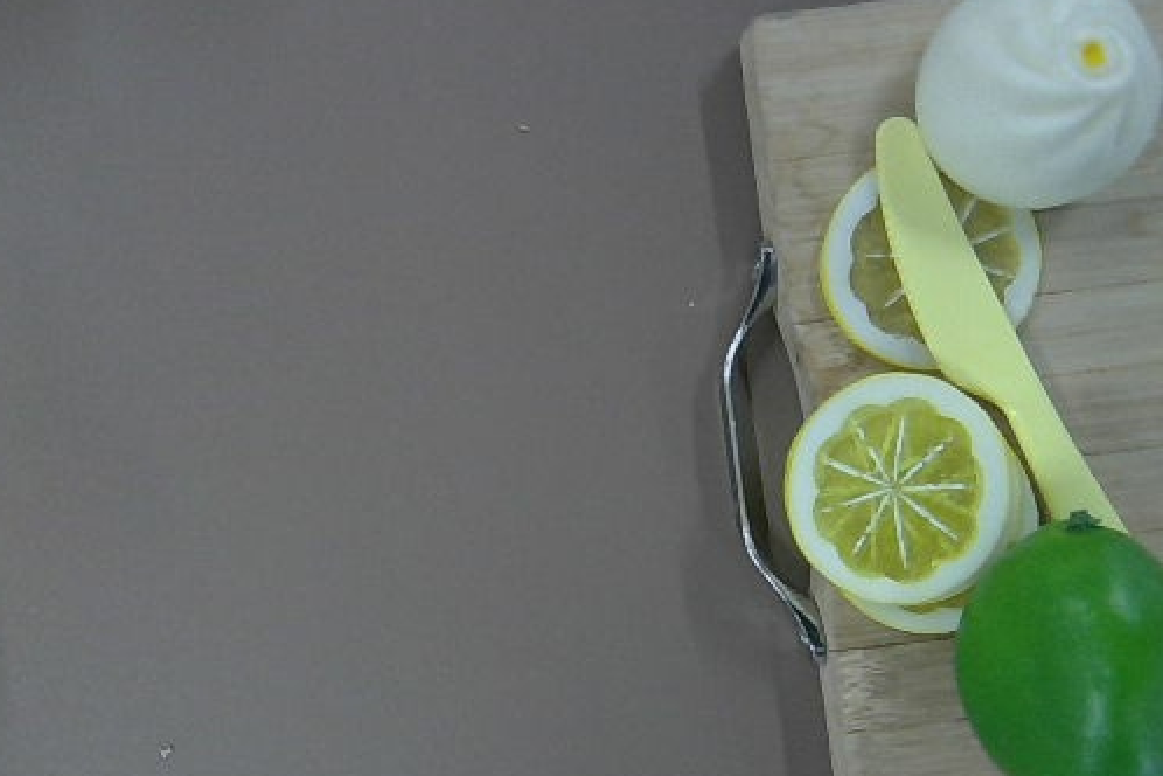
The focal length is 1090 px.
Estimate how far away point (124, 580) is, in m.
0.308
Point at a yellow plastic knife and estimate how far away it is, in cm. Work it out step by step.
Pixel: (967, 330)
Endpoints: (937, 359), (1010, 322)
Size in the image = sqrt((1010 - 937)**2 + (359 - 322)**2) = 82 px
Actual size ~ 2.1 cm
Distance from the camera = focal length * actual size / size in the image = 1090 * 2.1 / 82 = 27.9 cm
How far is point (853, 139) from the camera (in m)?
0.292
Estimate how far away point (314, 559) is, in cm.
30.8
